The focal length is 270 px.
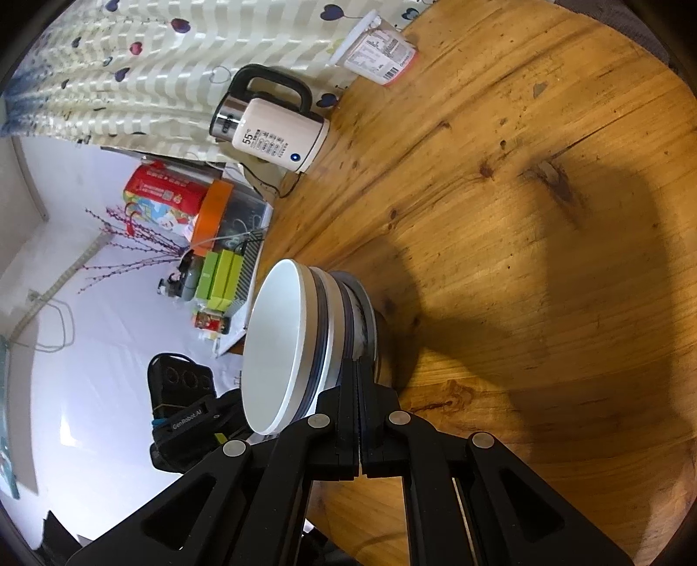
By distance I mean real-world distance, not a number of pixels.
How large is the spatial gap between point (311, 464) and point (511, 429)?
0.089 metres

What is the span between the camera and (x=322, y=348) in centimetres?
12.5

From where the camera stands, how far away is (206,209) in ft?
2.410

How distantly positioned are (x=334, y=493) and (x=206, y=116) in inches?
32.61

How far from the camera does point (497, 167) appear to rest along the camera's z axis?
0.130m

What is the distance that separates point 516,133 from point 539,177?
1.59 inches

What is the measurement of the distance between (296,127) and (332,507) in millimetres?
597

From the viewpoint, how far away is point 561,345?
3.31 inches

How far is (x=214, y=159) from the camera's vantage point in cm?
59.4

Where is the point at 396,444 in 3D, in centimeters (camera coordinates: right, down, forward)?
(1.4, 4.4, 7.0)

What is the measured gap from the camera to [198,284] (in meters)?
0.728

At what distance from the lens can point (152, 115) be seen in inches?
17.83

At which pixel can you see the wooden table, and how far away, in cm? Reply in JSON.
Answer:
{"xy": [543, 260], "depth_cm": 9.9}

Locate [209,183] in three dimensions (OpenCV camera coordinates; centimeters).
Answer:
(-50.6, -40.5, 82.0)

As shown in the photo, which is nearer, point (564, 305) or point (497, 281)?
point (564, 305)

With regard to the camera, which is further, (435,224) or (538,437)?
(435,224)

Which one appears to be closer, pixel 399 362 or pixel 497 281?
pixel 497 281

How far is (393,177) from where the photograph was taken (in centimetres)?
22.7
